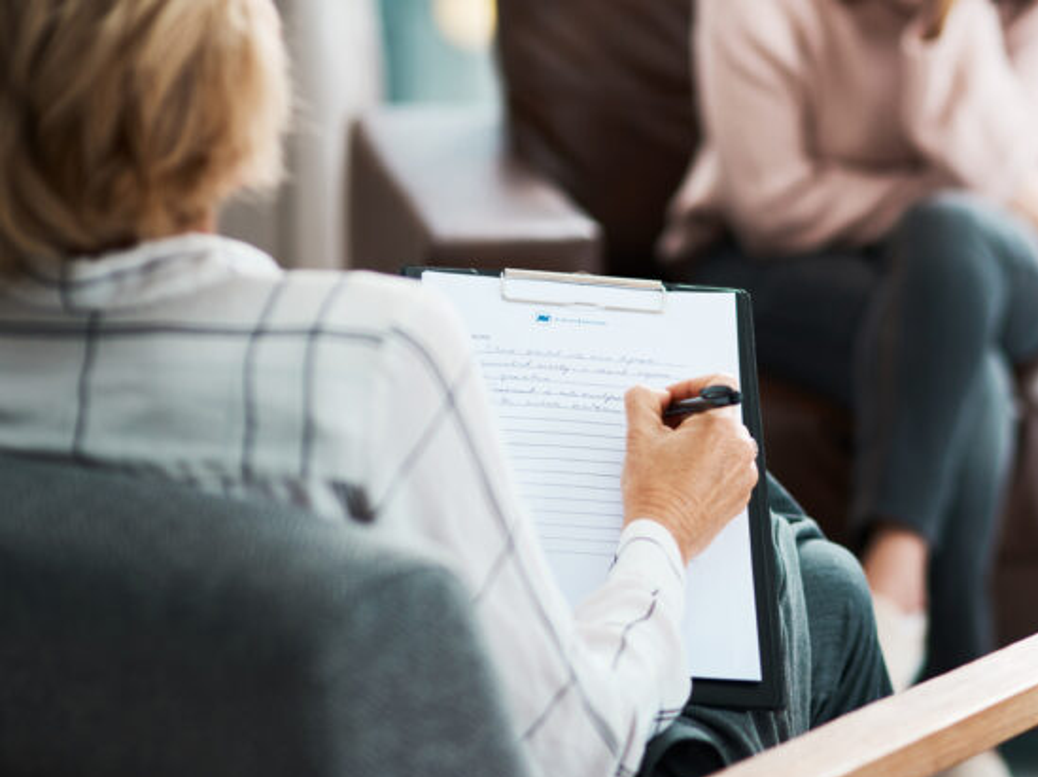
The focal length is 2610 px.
The clipboard at <749, 414> — real length?
0.29 m
How far off is the clipboard at <749, 414> from whoever took this picture?
1.63 m
How far does the silver clip on clipboard at <583, 290> lie from the point of view of this shot?
1.63 m
